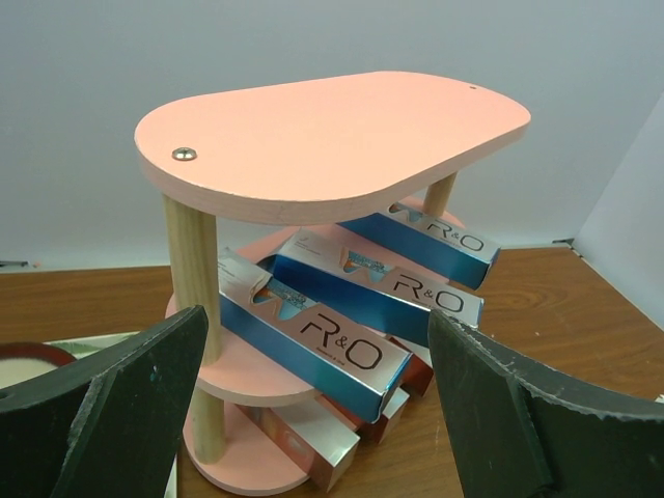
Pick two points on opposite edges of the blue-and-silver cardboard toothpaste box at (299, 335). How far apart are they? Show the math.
Actual size ≈ 5.5 cm
Edges: (283, 365), (318, 303)
Size in pixels = sqrt((318 - 283)^2 + (365 - 303)^2) = 71 px
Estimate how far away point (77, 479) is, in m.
0.073
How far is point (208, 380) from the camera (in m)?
0.301
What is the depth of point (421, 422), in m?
0.514
